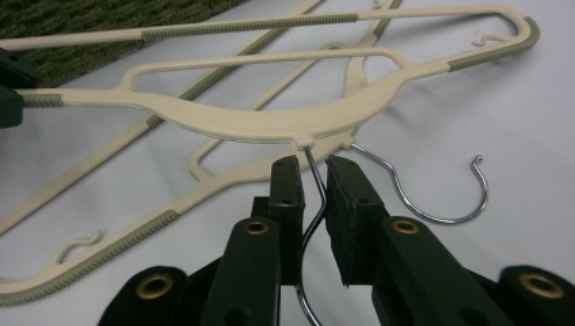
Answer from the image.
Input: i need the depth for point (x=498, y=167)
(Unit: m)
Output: 0.160 meters
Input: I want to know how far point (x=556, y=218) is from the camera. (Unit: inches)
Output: 5.6 inches
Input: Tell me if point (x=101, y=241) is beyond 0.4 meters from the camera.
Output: No
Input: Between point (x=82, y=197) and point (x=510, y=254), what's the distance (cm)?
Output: 23.6 centimeters
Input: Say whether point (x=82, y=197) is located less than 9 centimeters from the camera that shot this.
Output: No
